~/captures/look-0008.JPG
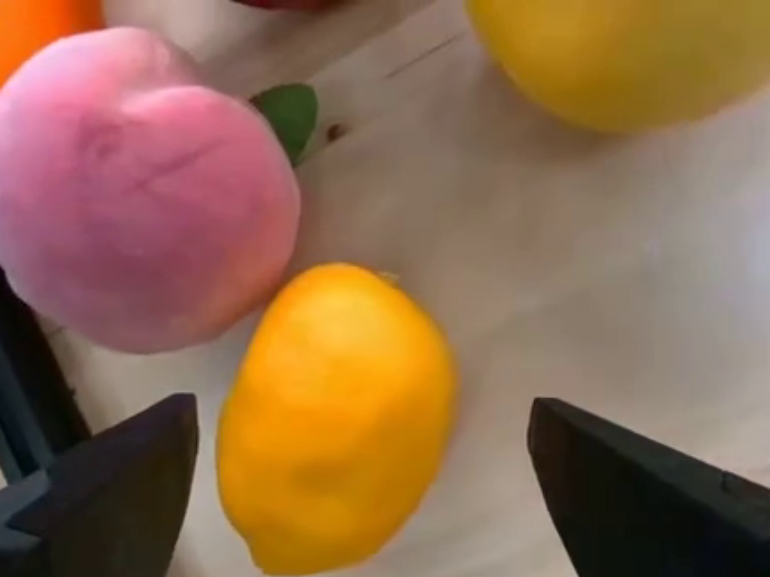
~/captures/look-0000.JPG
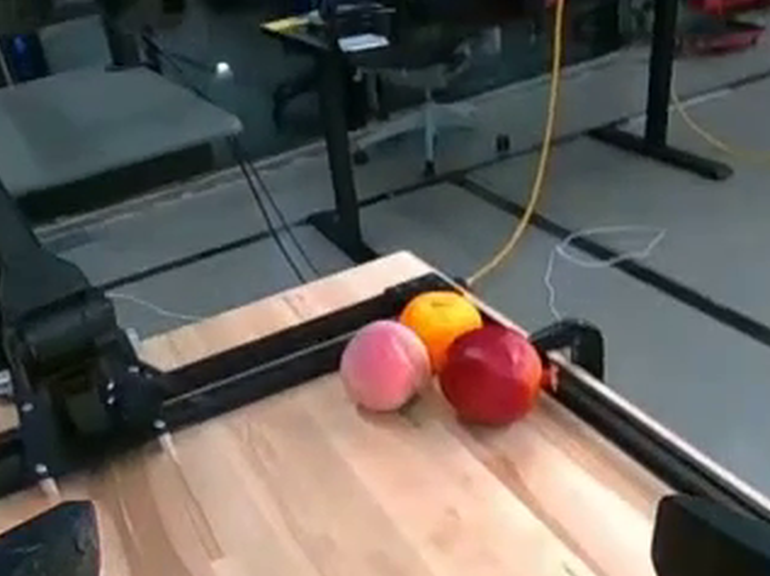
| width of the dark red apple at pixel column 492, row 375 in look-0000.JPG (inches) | 3.2 |
